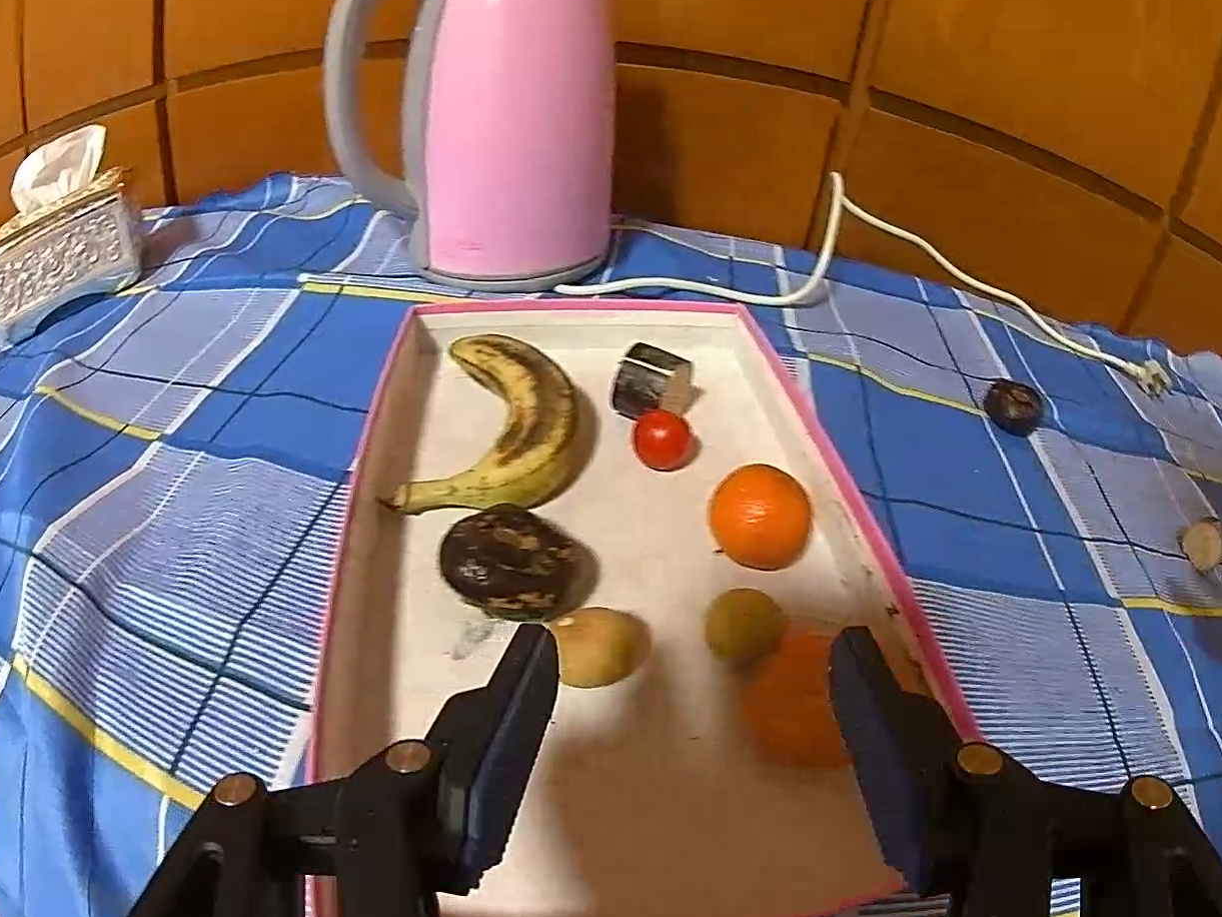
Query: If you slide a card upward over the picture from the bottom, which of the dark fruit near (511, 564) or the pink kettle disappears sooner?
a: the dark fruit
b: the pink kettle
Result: a
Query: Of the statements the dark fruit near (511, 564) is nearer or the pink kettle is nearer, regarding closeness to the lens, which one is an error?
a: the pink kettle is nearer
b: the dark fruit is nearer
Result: a
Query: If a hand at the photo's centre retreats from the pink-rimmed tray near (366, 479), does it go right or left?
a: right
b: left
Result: a
